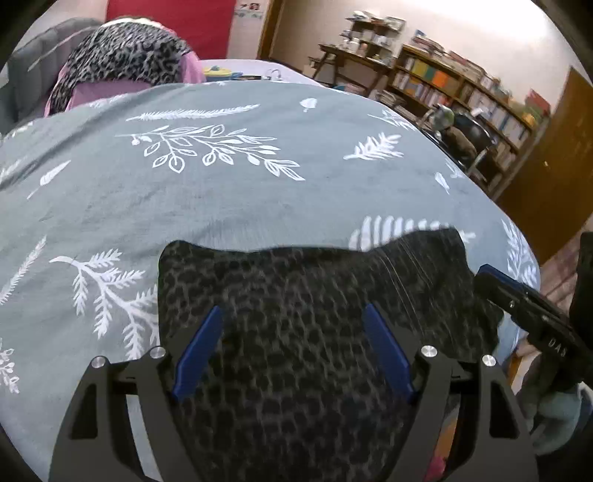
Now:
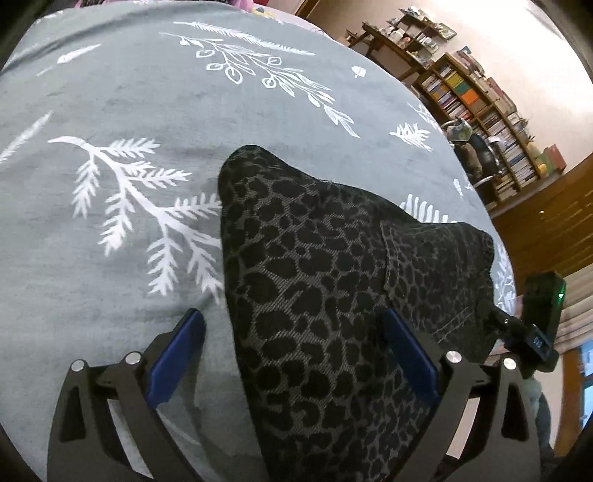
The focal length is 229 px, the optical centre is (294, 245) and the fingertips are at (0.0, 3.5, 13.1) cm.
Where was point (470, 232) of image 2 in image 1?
[419, 240]
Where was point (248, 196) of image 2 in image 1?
[163, 288]
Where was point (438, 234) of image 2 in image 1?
[367, 261]
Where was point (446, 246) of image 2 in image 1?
[374, 271]
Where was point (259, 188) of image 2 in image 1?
[170, 280]
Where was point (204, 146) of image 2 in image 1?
[150, 247]
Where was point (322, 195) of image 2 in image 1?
[219, 274]
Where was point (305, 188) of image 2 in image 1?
[202, 272]
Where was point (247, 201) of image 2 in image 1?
[163, 292]
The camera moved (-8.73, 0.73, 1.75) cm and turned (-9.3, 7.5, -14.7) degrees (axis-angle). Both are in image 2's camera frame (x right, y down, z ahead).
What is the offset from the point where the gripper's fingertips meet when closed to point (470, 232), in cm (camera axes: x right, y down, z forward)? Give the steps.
In image 1: (419, 240)
Lens distortion: too large to triangulate
Depth by eye: about 18.7 cm
Right of the camera: about 18.6 cm
Down from the camera: about -1.4 cm
Offset = (right, down, depth) - fingertips = (18.6, -1.4, 18.7) - (0.0, 3.5, 13.1) = (18.6, -4.9, 5.6) cm
Is that point where the fingertips would close? no
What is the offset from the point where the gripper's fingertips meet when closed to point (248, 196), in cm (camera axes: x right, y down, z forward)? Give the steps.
In image 1: (163, 288)
Lens distortion: too large to triangulate
Depth by eye: about 11.2 cm
Right of the camera = (x - centre x) * depth / focal length = (248 - 294) * 11.2 / 229 = -2.2 cm
Down from the camera = (y - centre y) * depth / focal length = (196 - 245) * 11.2 / 229 = -2.4 cm
Offset = (right, down, depth) - fingertips = (-2.2, -2.4, 11.2) - (0.0, 3.5, 13.1) = (-2.2, -5.9, -1.9) cm
Is that point where the fingertips would close? no
